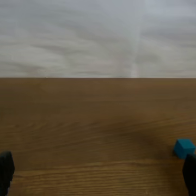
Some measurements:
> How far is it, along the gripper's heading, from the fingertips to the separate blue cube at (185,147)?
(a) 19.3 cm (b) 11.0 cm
(a) 19.3 cm
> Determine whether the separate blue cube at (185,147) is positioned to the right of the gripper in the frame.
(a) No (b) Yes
(b) Yes
